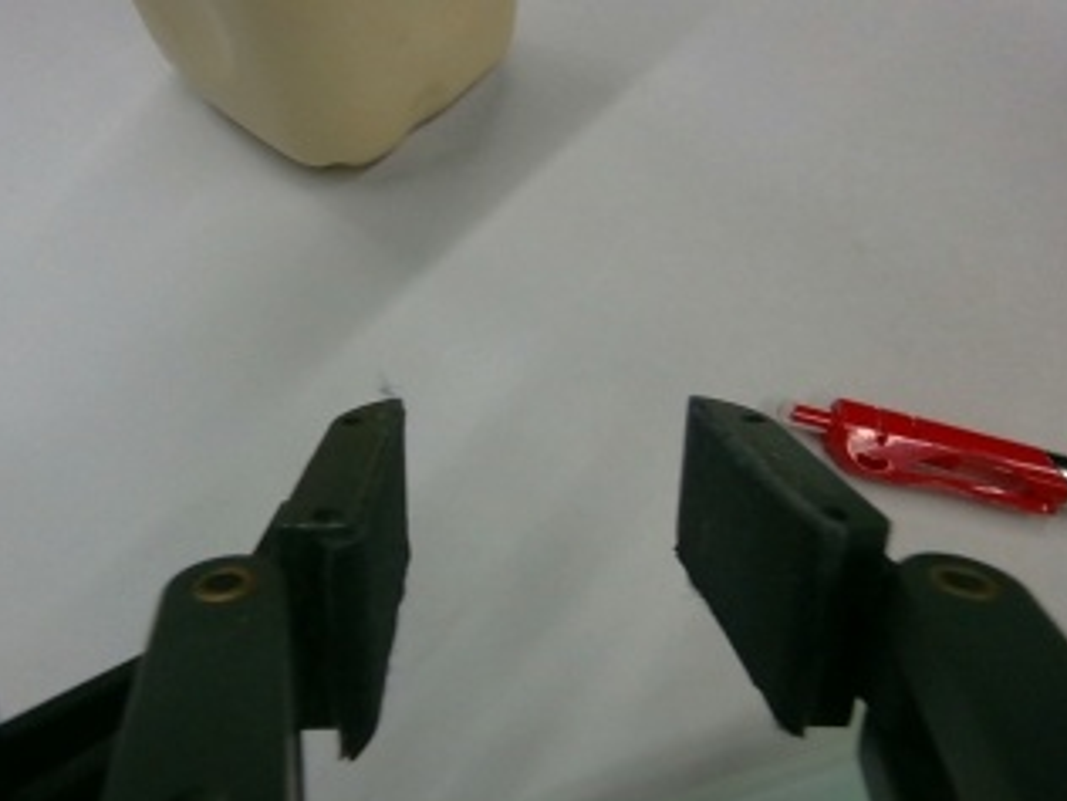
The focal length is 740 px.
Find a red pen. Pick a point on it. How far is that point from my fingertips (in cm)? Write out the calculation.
Where the fingertips would meet: pixel (548, 454), depth: about 11.4 cm
Red pen: pixel (987, 468), depth: about 15.9 cm
Ahead = object depth - fingertip depth = 15.9 - 11.4 = 4.5 cm
Right of the fingertips: about 10.0 cm
Down from the fingertips: about 0.6 cm
Straight-line distance = sqrt(ahead^2 + right^2 + down^2) = sqrt(4.5^2 + 10.0^2 + 0.6^2) = 11.0 cm
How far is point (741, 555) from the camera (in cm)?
8.6
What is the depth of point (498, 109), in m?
0.217
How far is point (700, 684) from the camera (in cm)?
14.8
